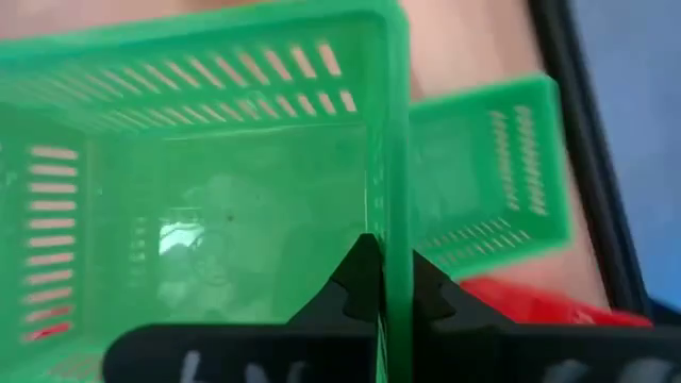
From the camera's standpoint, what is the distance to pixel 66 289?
0.576ft

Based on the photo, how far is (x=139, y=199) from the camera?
18.0 cm

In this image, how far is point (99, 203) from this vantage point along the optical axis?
0.182m

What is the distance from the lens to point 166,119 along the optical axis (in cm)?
16.5

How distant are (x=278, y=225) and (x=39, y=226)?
0.114m

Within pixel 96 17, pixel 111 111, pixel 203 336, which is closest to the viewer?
pixel 203 336

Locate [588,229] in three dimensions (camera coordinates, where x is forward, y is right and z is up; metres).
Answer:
(0.289, 0.212, -0.032)

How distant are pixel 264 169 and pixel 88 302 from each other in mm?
122

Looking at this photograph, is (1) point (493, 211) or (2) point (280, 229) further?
(1) point (493, 211)

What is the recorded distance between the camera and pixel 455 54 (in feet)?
0.821

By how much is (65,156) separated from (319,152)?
0.426 feet

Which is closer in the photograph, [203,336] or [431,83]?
[203,336]

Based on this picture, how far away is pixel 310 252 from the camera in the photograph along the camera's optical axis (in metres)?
0.167

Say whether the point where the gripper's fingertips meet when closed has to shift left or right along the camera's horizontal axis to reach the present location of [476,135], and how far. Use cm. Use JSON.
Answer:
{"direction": "right", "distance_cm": 8.7}

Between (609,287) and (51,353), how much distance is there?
0.400m

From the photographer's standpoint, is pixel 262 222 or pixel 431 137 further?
pixel 431 137

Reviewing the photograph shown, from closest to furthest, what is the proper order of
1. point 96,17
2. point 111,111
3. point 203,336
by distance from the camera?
point 203,336
point 111,111
point 96,17

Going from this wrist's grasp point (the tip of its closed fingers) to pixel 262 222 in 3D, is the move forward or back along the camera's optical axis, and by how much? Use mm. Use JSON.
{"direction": "forward", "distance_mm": 61}

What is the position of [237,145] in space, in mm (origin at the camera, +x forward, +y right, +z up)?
(173, -51, 23)

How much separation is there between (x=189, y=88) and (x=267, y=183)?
0.186 ft

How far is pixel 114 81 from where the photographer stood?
0.416 ft

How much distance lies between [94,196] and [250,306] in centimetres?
10.4

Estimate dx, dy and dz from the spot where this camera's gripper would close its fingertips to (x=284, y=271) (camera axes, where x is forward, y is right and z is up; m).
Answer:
(0.059, -0.038, -0.021)

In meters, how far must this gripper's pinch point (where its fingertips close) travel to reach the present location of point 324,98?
0.068

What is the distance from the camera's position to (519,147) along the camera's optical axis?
232mm

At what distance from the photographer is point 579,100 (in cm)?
25.5

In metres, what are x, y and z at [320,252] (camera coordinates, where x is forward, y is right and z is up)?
(0.166, -0.009, -0.030)
